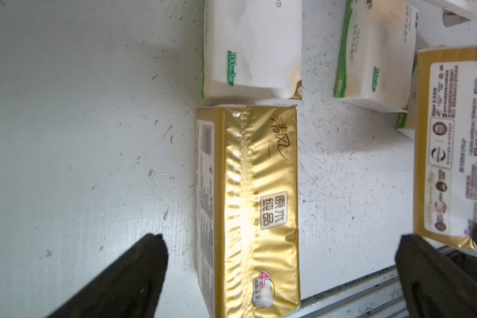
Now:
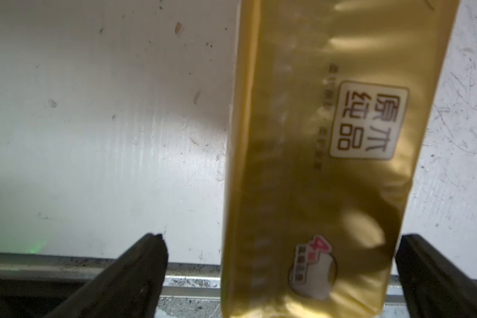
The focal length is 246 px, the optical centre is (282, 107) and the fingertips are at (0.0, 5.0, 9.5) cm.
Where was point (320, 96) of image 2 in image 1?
[253, 205]
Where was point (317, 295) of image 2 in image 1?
[267, 304]
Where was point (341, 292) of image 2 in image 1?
[278, 299]
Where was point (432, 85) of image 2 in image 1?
[295, 186]
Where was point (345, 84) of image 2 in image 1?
[262, 197]
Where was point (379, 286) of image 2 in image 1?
[295, 288]
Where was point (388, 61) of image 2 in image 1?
[276, 183]
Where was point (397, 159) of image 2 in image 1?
[289, 221]
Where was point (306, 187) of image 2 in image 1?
[253, 247]
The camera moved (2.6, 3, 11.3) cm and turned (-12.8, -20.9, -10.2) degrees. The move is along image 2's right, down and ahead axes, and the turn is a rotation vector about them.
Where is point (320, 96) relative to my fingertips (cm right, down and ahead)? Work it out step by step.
In image 1: (253, 205)
Lens distortion: small, but non-square pixels can throw off triangulation
Depth by eye ≈ 7.6 cm
Right of the camera = (x - centre x) · depth / focal length = (320 - 282) · 7.6 / 246 = 1.2 cm
Down from the camera = (y - centre y) · depth / focal length = (96 - 107) · 7.6 / 246 = -0.3 cm
Offset = (right, down, depth) - fingertips = (1.2, -0.3, 7.6) - (0.0, 5.0, 9.5) = (1.2, -5.3, -1.9) cm
Is that point where the fingertips would close? no
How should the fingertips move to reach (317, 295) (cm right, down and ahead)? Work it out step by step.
In image 1: (267, 304)
Lens distortion: small, but non-square pixels can throw off triangulation
Depth by eye ≈ 9.3 cm
Right of the camera ≈ 1.3 cm
Down from the camera ≈ 6.7 cm
Offset = (right, down, depth) - fingertips = (1.3, 6.7, 9.3) - (0.0, 5.0, 9.5) = (1.3, 1.7, -0.2) cm
Is that point where the fingertips would close? maybe
